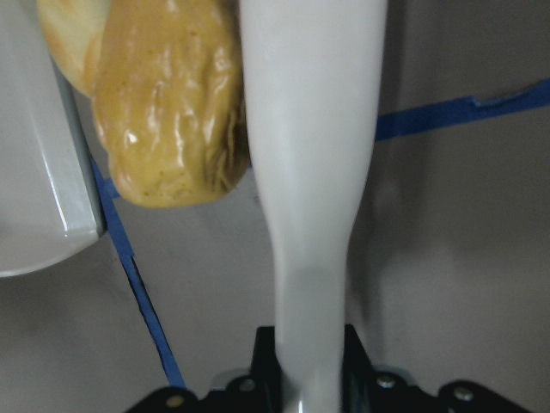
In this image, the depth of the surface at (45, 92) is roughly 7.3 in.
For the surface at (267, 96) versus the surface at (515, 357), the deeper object is the surface at (515, 357).
As the crow flies, the surface at (239, 401) to the surface at (149, 83) is 3.8 in.
